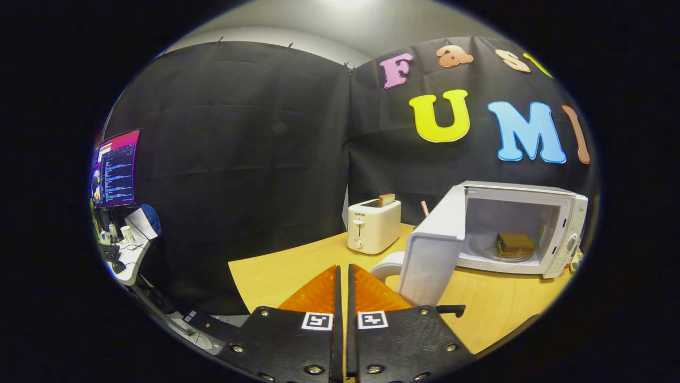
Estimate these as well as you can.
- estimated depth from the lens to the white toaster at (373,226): 0.491 meters.
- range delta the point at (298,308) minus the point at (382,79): -0.765 meters.
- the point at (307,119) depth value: 0.893 meters.
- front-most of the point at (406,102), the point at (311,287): The point at (311,287).
